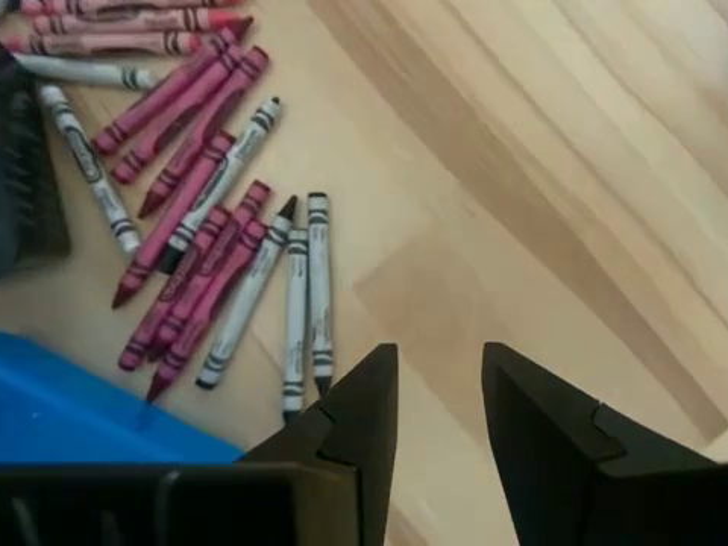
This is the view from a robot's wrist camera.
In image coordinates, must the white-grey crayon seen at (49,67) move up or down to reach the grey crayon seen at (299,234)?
down
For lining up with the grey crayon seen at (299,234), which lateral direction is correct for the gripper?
left
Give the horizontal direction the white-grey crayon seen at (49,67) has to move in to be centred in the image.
right
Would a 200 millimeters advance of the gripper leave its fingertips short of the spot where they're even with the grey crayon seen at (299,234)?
No.
